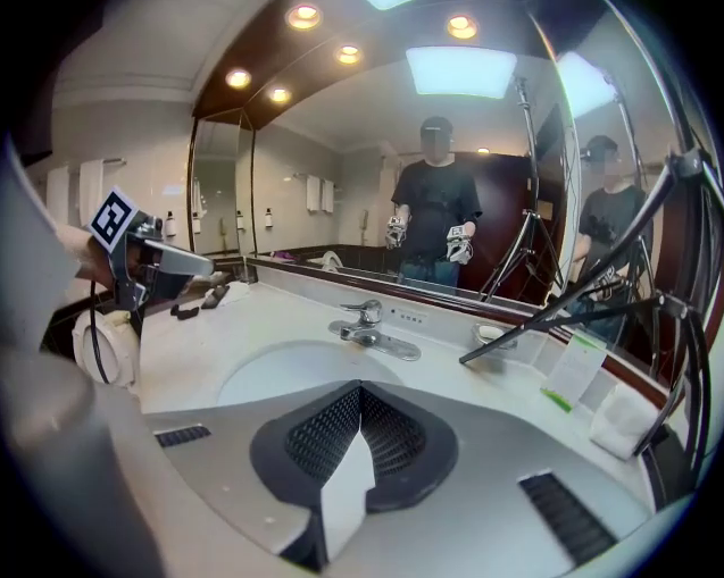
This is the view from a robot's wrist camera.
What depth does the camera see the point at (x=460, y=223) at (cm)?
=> Estimated at 89.2 cm.
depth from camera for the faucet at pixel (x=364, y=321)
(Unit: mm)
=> Roughly 402 mm.
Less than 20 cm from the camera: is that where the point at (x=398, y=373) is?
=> No.
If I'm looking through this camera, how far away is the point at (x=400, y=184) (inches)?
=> It's roughly 40.0 in from the lens.
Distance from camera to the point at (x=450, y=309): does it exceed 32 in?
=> No.
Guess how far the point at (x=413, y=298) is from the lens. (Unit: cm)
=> Maybe 44.5 cm.
